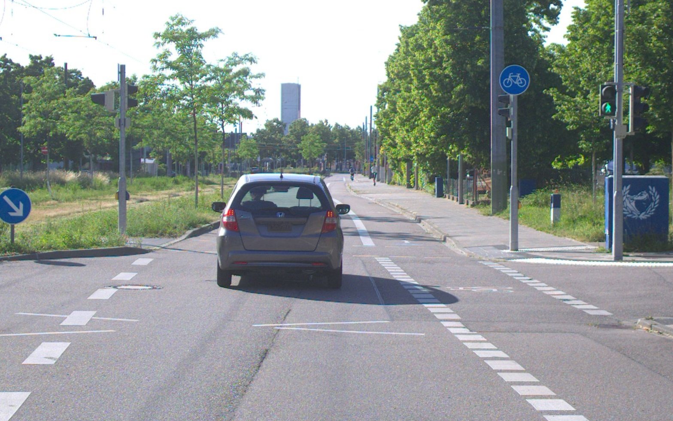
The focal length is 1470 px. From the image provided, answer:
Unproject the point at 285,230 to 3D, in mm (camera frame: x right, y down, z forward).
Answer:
(-648, 255, 18549)

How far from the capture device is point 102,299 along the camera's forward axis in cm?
1787

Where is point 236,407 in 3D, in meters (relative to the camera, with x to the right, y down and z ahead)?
(-0.65, 1.28, 9.66)

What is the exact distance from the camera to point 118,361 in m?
12.1

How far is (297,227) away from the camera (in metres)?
18.5

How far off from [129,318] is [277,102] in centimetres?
4049

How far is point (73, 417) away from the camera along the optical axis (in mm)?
9299

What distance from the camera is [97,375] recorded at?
11278mm

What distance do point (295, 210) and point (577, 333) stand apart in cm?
477

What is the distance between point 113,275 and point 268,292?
3.57m

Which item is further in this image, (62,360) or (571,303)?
(571,303)

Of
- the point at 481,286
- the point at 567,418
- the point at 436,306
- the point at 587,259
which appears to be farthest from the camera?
the point at 587,259

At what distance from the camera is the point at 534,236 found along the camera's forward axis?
3559 cm

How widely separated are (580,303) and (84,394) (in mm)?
9427

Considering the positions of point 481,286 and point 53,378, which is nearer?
point 53,378

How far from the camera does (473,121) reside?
5609 cm

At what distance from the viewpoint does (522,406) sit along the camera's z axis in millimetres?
9872

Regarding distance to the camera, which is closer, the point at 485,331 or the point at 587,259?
the point at 485,331

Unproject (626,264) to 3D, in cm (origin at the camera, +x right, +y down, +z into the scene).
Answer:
(496, 92, 2511)

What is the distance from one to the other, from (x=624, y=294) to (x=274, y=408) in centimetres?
1057

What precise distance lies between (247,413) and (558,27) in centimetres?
4969

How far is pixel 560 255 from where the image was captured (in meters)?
28.4

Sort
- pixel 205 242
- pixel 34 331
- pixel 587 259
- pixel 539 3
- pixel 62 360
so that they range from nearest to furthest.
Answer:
pixel 62 360 < pixel 34 331 < pixel 587 259 < pixel 205 242 < pixel 539 3
